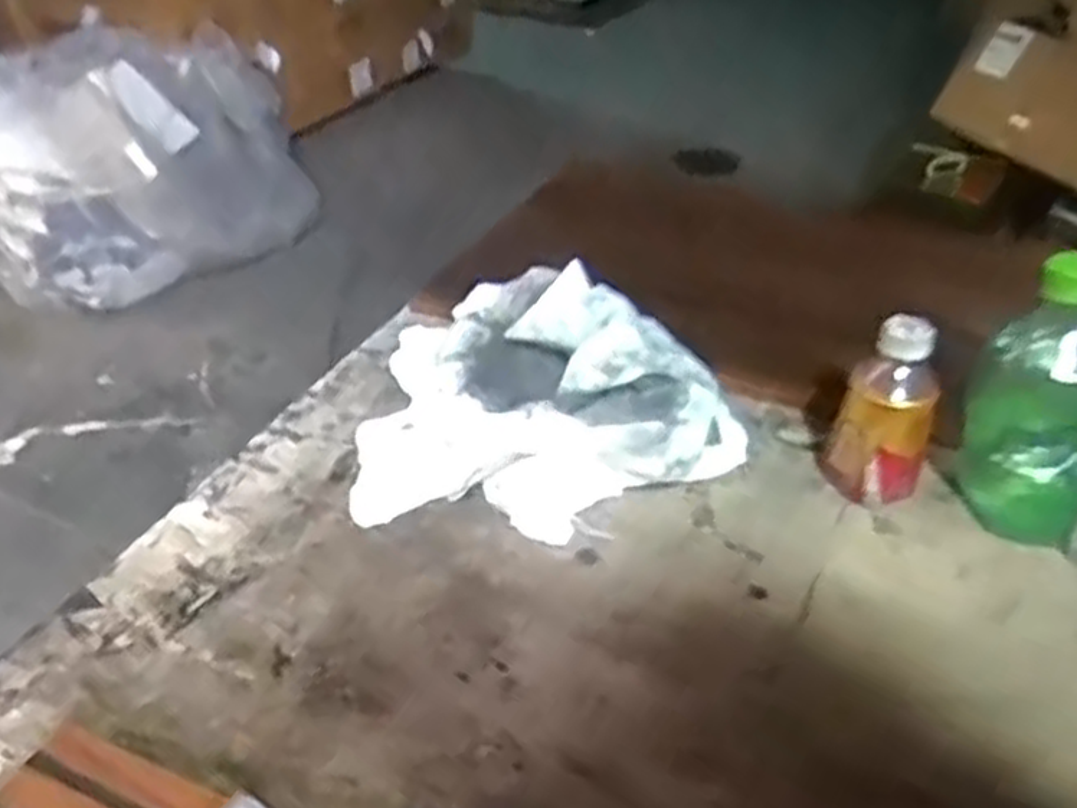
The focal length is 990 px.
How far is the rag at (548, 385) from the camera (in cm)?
76.6
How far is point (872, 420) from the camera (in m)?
0.663
